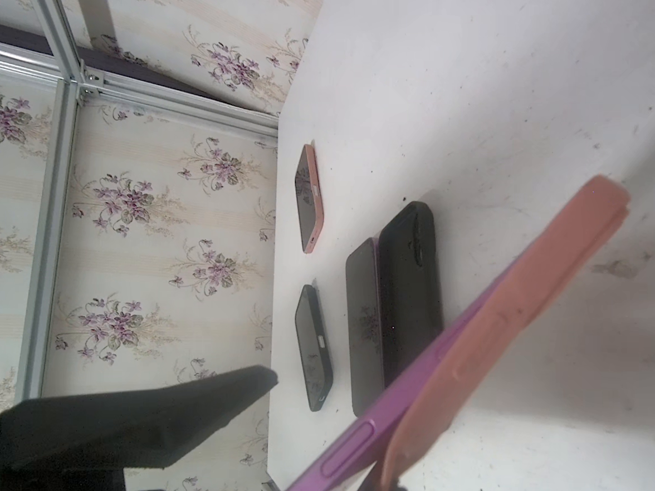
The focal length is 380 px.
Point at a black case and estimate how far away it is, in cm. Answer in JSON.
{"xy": [410, 294], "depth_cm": 27.6}
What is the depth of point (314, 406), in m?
0.455
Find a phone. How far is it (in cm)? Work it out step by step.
Pixel: (306, 317)
Edge pixels: (302, 288), (323, 402)
Apparent span = √((323 - 302)² + (402 - 288)²) = 116 px
Real span ≈ 15.2 cm
Depth = focal length × real span / apparent span = 380 × 15.2 / 116 = 49.8 cm
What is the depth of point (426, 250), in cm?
25.6
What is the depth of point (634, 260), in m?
0.142
